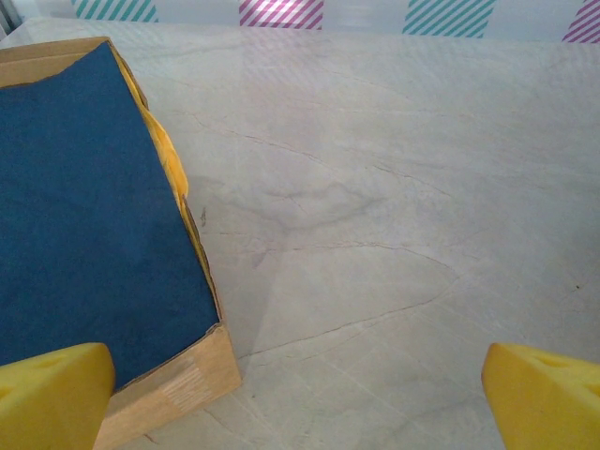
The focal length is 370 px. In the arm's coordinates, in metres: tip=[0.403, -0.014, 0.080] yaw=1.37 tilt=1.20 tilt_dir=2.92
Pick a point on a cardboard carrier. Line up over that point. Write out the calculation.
Cardboard carrier: pixel (80, 155)
Spot straight below the gripper: (288, 430)
Gap right in the image ≈ -0.100 m
Gap up in the image ≈ 0.104 m
Image right, in the arm's axes = (cos(yaw), sin(yaw)) = (cos(1.37), sin(1.37)) = (0.199, 0.980)
Image up, in the arm's axes = (-sin(yaw), cos(yaw)) = (-0.980, 0.199)
Move = gap right · image right + gap up · image up = -0.100 · (0.199, 0.980) + 0.104 · (-0.980, 0.199) = (-0.122, -0.077) m
New position = tip + move = (0.403, -0.014) + (-0.122, -0.077) = (0.281, -0.091) m
Length of the move = √((-0.122)² + (-0.077)²) = 0.144 m
Lined up before the move (within 0.02 m)? 0.144 ≥ 0.02, so no
